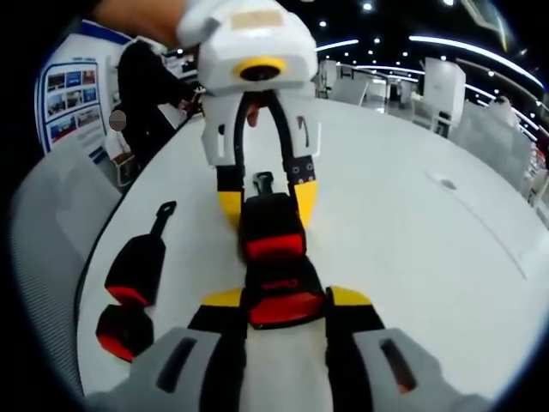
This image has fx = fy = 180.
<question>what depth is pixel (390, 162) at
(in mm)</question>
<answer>Approx. 298 millimetres.</answer>
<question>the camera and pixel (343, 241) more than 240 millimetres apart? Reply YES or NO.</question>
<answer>NO.</answer>
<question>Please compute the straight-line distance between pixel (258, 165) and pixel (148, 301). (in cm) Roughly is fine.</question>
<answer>Approx. 26 centimetres.</answer>
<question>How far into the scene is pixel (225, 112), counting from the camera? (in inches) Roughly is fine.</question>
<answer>Approx. 5 inches.</answer>
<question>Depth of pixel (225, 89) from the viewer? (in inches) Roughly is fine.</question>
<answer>Approx. 4 inches.</answer>
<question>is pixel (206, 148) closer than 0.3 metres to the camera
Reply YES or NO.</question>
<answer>YES.</answer>
